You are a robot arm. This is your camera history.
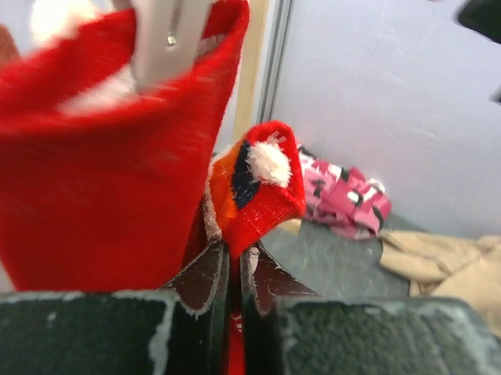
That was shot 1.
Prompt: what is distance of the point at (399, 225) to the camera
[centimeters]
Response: In this image, the depth of the point at (399, 225) is roughly 68.0 centimeters.

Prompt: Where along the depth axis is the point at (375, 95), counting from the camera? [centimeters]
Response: Seen from the camera, the point at (375, 95) lies at a depth of 68.8 centimeters.

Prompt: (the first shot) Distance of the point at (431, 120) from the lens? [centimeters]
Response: The point at (431, 120) is at a depth of 63.8 centimeters.

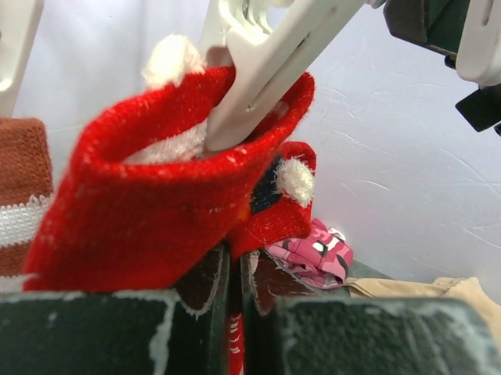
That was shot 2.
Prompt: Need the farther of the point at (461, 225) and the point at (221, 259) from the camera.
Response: Checking the point at (461, 225) against the point at (221, 259), the farther from the camera turns out to be the point at (461, 225).

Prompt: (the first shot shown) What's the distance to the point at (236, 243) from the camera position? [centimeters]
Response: The depth of the point at (236, 243) is 11.3 centimeters.

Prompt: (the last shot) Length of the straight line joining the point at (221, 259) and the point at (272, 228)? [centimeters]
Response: The Euclidean distance from the point at (221, 259) to the point at (272, 228) measures 1.9 centimeters.

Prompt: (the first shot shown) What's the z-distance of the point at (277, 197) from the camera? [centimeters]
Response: The depth of the point at (277, 197) is 10.8 centimeters.

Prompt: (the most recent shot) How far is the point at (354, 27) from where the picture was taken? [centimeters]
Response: From the lens, the point at (354, 27) is about 66.6 centimeters away.

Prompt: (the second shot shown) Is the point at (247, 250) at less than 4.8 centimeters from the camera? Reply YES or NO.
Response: NO

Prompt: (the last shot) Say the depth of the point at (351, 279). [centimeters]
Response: Relative to the camera, the point at (351, 279) sits at a depth of 65.4 centimeters.

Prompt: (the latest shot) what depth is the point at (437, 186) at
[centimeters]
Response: In camera coordinates, the point at (437, 186) has a depth of 66.1 centimeters.

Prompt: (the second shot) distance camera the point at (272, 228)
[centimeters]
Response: From the lens, the point at (272, 228) is about 10.8 centimeters away.

